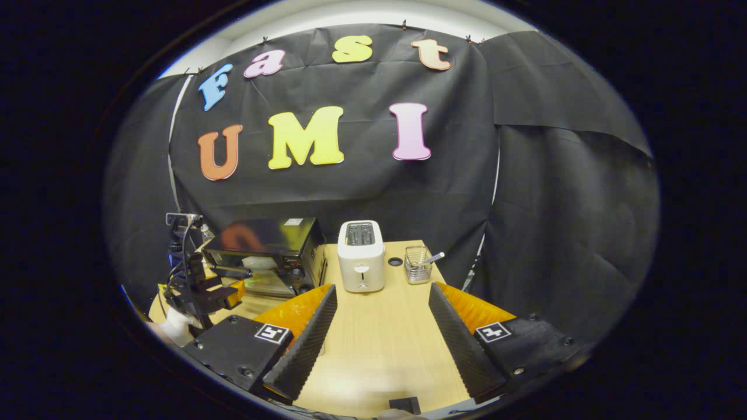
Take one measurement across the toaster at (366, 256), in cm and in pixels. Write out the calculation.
Actual size ≈ 11.0 cm
Opposite edges: (338, 256), (383, 256)
Size in pixels = 383 - 338 = 45 px
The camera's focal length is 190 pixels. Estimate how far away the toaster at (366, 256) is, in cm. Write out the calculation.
Depth = focal length · actual size / size in pixels = 190 · 11.0 / 45 = 46.4 cm
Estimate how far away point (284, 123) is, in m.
0.670
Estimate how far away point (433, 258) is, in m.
0.490
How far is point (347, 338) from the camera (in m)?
0.332
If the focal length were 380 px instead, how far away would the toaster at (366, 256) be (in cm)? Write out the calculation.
Depth = focal length · actual size / size in pixels = 380 · 11.0 / 45 = 92.9 cm
